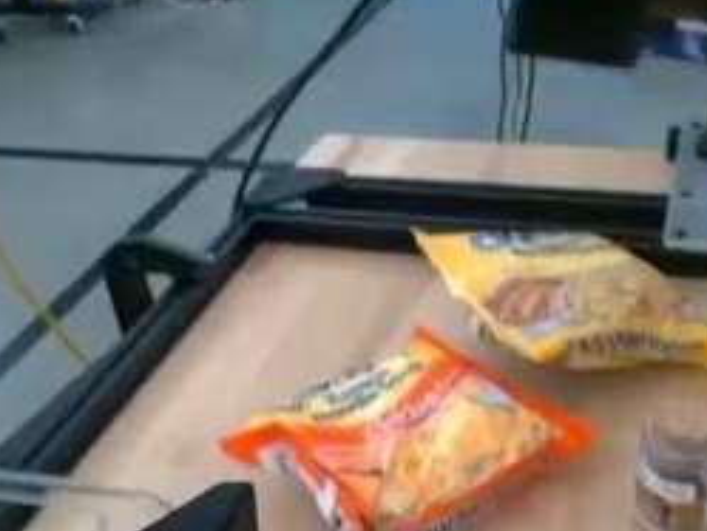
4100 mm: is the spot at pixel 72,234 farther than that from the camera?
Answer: Nope.
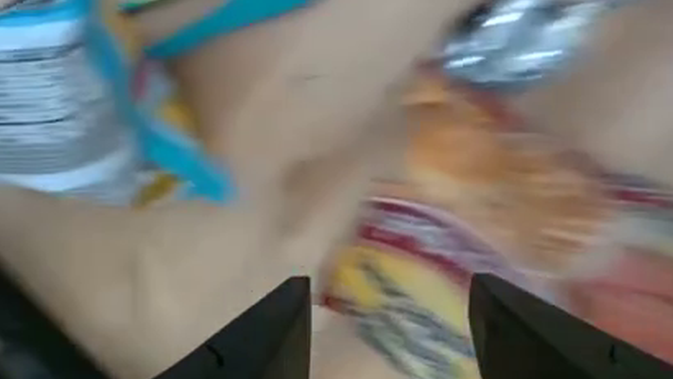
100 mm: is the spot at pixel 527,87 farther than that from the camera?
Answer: Yep.
